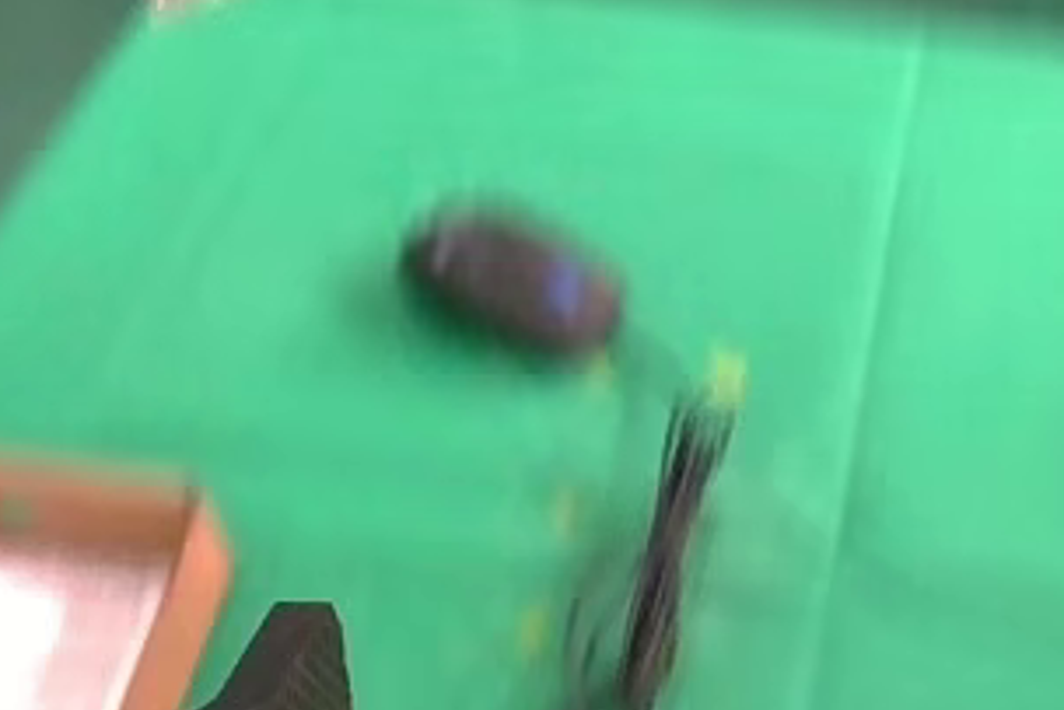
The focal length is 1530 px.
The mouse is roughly 0.056 meters across.
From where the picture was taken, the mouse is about 0.663 meters away.
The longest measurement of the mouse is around 0.102 meters.
